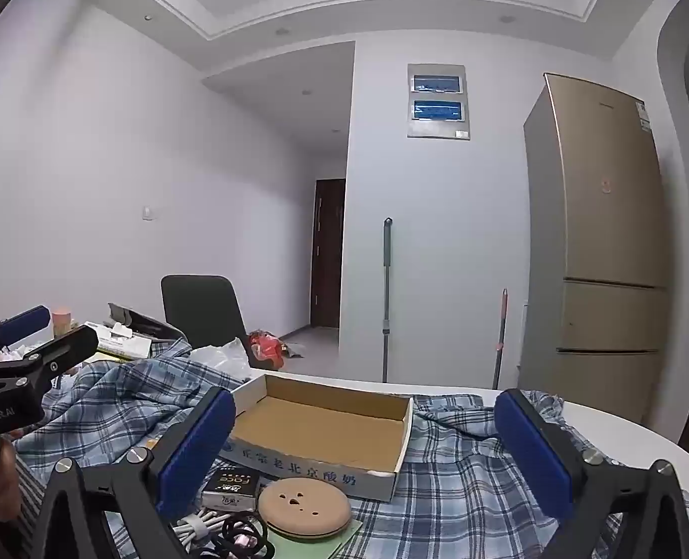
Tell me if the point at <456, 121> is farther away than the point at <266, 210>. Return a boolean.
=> False
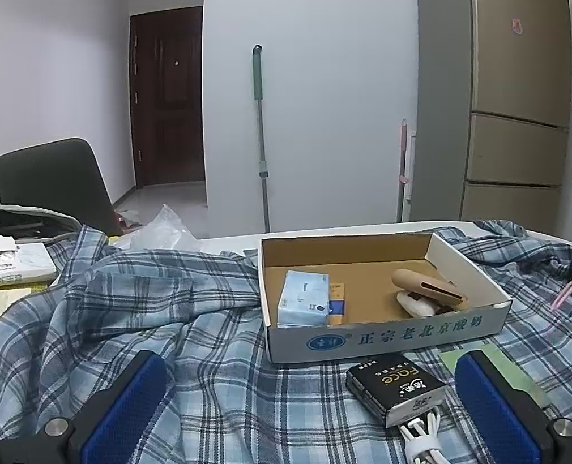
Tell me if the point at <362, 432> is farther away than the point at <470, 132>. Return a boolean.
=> False
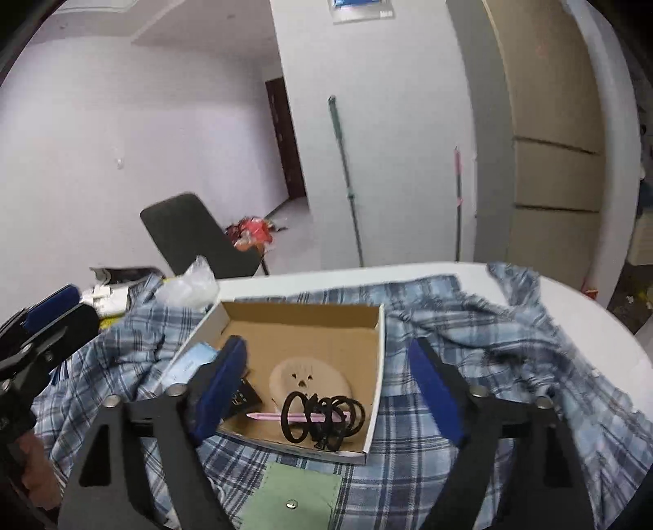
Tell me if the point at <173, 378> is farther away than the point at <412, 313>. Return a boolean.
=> False
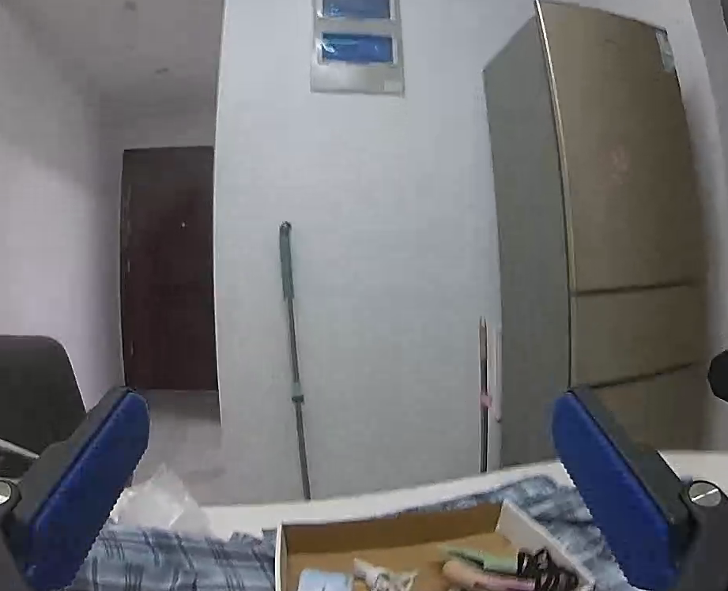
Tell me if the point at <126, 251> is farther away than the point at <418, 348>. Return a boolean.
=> True
